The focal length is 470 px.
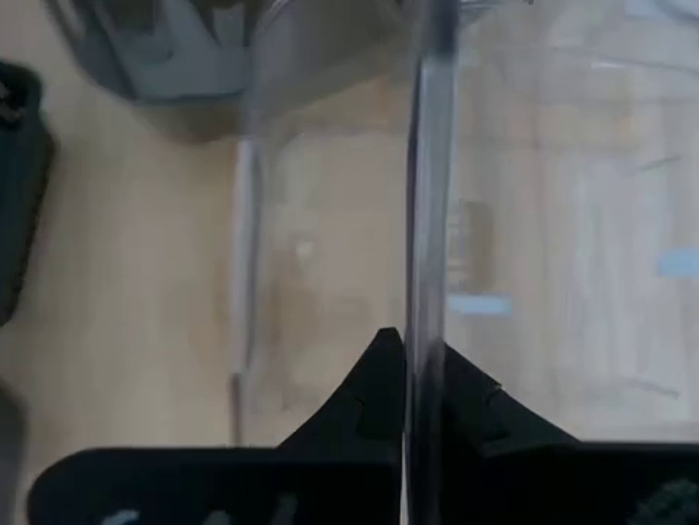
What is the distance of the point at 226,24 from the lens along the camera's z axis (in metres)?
0.23

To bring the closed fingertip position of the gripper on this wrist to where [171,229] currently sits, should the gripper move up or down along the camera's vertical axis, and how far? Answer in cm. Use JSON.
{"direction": "up", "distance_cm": 3.5}

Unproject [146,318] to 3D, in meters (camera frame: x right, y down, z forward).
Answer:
(-0.097, 0.027, 0.229)

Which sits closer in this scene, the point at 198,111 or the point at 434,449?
the point at 434,449

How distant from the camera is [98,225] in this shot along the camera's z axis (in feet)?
0.74

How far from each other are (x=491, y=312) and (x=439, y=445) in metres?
0.20

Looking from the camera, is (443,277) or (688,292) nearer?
(443,277)

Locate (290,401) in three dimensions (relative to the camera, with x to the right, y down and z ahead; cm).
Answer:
(-3.0, 7.1, 24.0)

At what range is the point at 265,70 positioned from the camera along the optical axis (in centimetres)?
24.2

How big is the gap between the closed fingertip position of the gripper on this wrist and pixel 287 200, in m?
0.15

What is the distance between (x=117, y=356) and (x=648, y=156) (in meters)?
0.32

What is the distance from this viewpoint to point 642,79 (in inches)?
11.19

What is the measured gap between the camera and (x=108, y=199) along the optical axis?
227mm

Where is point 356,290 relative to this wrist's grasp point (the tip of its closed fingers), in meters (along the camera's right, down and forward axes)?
(-0.010, -0.004, 0.140)

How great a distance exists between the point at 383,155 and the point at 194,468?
0.23 m

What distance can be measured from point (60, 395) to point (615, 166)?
323mm

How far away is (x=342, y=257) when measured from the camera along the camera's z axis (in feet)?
0.81

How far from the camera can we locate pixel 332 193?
0.25 meters

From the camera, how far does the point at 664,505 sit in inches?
1.38

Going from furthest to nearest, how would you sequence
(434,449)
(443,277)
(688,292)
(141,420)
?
(688,292) > (443,277) > (141,420) > (434,449)

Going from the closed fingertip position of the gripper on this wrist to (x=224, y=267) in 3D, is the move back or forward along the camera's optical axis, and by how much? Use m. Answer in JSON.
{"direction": "forward", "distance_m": 0.128}

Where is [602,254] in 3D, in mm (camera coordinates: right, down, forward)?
(151, -5, 277)

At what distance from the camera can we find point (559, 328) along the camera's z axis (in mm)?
271

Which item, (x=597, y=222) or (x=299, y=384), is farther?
(x=597, y=222)

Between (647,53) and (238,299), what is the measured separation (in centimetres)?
28.6

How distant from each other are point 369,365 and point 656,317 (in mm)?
273

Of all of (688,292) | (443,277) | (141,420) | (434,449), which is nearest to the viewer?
(434,449)
